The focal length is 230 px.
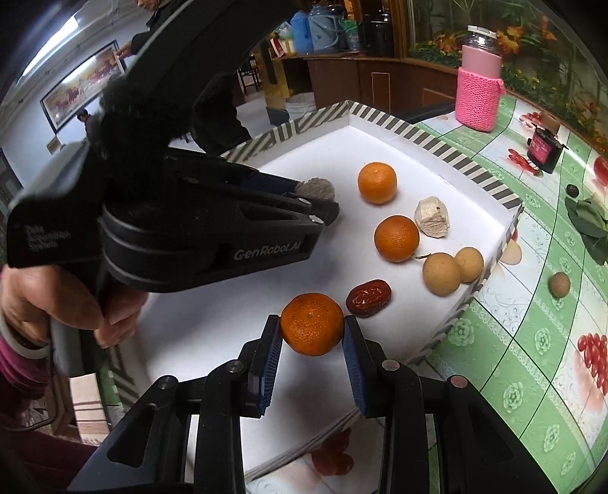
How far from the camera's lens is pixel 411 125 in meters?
0.186

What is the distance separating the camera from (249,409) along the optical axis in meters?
0.064

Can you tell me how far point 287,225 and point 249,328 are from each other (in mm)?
90

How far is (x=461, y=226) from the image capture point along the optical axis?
0.164 m

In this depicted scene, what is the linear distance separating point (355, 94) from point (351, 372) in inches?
56.96

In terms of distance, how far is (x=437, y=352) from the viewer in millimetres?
122

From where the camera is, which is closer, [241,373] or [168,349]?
[241,373]

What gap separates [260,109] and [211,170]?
10.229 ft

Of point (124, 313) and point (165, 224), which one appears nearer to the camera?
point (165, 224)

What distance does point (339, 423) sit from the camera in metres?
0.103

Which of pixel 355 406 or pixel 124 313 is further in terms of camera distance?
pixel 355 406

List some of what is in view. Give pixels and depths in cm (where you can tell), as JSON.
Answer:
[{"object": "red date", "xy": [367, 297], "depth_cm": 13.3}, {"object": "tablecloth", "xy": [532, 323]}]

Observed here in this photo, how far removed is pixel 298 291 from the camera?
155 mm

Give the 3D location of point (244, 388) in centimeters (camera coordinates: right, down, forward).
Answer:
(-2.3, 4.4, 7.0)

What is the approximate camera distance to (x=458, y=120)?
28.4cm

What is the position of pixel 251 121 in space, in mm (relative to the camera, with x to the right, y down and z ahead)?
(-675, -1610, 2289)

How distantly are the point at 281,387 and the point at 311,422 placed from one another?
27 mm

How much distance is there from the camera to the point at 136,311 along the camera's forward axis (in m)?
0.092
